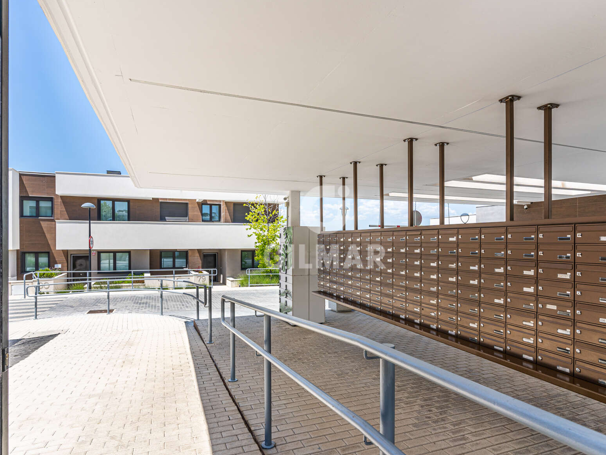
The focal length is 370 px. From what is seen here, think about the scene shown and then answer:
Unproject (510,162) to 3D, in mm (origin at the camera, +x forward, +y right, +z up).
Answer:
(3405, 1959, 615)

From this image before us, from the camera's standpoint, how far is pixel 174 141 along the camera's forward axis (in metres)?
4.97

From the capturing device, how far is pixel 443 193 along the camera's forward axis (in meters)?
4.84

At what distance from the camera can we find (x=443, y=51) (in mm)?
2464

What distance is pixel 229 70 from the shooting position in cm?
288

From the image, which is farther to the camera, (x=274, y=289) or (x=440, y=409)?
(x=274, y=289)

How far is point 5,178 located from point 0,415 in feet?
2.76

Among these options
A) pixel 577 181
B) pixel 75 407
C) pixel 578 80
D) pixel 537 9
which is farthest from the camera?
pixel 577 181

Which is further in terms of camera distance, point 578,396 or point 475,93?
point 578,396

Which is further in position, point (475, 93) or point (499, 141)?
point (499, 141)

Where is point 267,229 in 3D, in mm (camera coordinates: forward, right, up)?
(16741, -1561, -93)

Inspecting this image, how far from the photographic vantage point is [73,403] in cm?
356

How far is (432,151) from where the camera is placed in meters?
5.20

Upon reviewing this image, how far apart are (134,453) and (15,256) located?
755 inches

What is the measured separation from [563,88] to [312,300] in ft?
19.7

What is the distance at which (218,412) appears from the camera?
3.33m

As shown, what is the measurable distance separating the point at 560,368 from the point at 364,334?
175 inches

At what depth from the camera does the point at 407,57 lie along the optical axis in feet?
8.43

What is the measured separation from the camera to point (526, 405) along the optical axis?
82 cm

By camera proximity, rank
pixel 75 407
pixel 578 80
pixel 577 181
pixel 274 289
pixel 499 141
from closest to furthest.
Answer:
pixel 578 80, pixel 75 407, pixel 499 141, pixel 577 181, pixel 274 289

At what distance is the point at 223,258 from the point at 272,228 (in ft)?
16.1

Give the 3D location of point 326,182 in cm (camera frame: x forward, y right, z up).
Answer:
(843, 55, 101)

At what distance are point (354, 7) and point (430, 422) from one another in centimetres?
339
